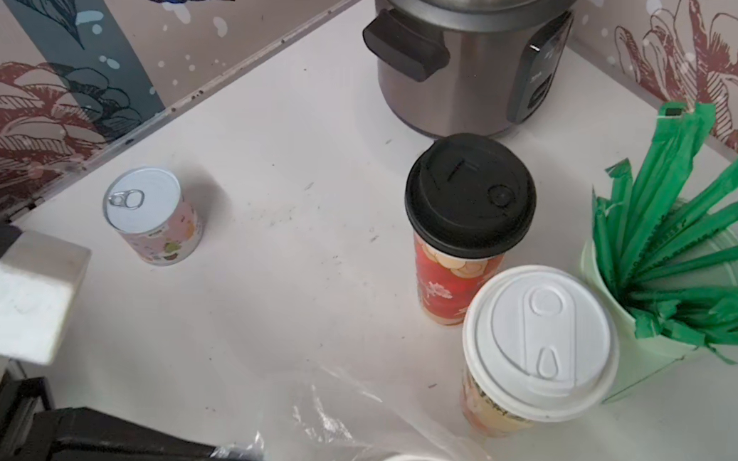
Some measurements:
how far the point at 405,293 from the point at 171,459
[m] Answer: 0.318 metres
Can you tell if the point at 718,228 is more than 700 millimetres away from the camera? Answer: nope
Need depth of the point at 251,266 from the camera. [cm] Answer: 50.4 centimetres
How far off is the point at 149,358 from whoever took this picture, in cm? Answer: 46.0 centimetres
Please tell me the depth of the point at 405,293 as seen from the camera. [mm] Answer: 480 millimetres
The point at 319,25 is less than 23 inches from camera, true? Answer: nope
